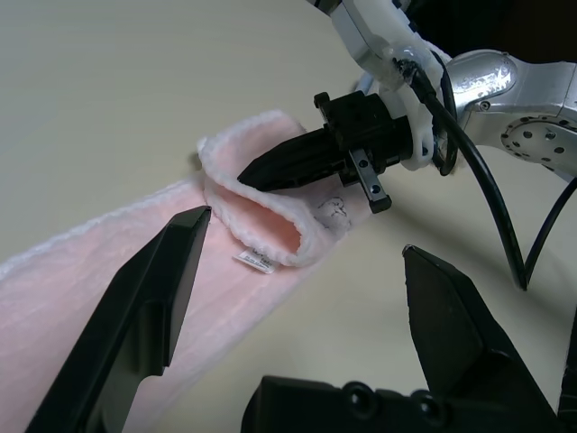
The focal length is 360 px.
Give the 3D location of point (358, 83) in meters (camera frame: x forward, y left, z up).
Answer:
(0.495, -0.097, 0.189)

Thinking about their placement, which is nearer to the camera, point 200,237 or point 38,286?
point 200,237

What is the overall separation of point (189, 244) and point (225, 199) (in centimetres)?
17.9

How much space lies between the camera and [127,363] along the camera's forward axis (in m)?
0.071

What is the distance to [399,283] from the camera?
292mm

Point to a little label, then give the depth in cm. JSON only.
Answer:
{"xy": [253, 261], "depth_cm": 25.3}

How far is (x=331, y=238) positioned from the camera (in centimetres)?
28.6

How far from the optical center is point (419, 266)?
4.52 inches

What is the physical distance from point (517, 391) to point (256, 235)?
0.654ft

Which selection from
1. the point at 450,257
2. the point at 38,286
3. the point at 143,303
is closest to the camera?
the point at 143,303

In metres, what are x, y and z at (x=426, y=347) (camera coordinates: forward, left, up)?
(0.104, -0.041, -0.038)

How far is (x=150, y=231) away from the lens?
0.248 m

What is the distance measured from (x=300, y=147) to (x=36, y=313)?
19.4cm

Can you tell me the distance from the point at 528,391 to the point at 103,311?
0.089 m

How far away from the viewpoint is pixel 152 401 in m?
0.185

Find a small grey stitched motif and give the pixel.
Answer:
[333, 209]

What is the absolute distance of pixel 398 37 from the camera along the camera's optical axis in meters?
0.212

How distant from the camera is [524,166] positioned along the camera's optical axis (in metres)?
0.515

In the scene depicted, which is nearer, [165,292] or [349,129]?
[165,292]
